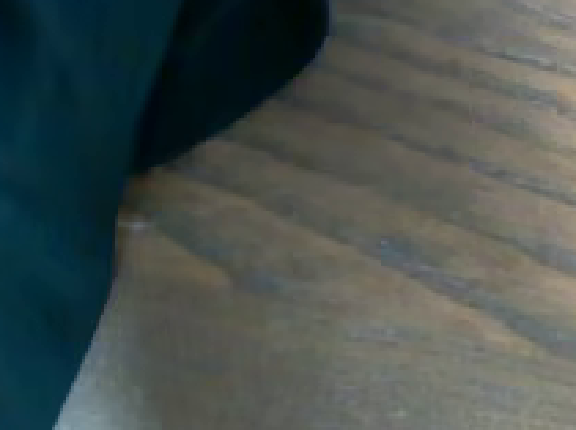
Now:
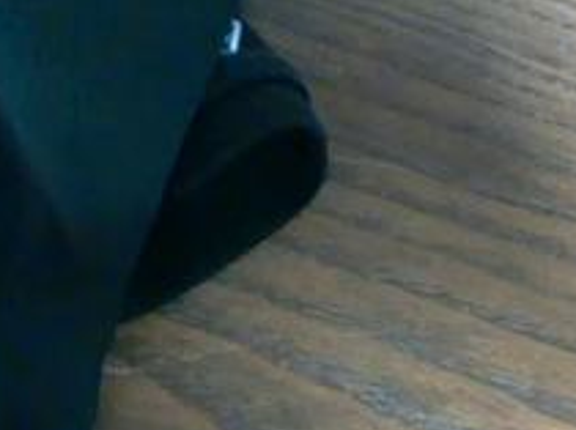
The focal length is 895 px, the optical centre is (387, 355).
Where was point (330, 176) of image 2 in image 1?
[333, 33]
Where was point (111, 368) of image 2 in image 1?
[125, 222]
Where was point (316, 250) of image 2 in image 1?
[322, 107]
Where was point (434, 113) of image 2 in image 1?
out of view
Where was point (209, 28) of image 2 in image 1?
out of view
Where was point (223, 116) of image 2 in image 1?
out of view
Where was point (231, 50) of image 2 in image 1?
out of view
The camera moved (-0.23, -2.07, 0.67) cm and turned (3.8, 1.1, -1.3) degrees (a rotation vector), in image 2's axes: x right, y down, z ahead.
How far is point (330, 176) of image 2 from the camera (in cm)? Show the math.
In image 1: (333, 33)
Lens distortion: small
With the camera's turn undone = (333, 33) rotated by (-3.8, -1.1, 1.3) degrees = (324, 97)
Disparity in y = 97 - 176 = -79 px
Pixels from centre = 97 - 355 = -258 px
Depth = (focal length * move down - pixels from centre * move ahead) / disparity = (895 * (-2.07) - (-258) * 0.67) / (-79) = (-1852.65 - (-172.86)) / (-79) = -1679.79 / (-79) = 21.3 cm
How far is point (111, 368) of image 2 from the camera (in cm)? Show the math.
In image 1: (125, 222)
Lens distortion: small
With the camera's turn undone = (125, 222) rotated by (-3.8, -1.1, 1.3) degrees = (111, 275)
Disparity in y = 275 - 368 = -93 px
Pixels from centre = 275 - 355 = -80 px
Depth = (focal length * move down - pixels from centre * move ahead) / disparity = (895 * (-2.07) - (-80) * 0.67) / (-93) = (-1852.65 - (-53.6)) / (-93) = -1799.05 / (-93) = 19.3 cm
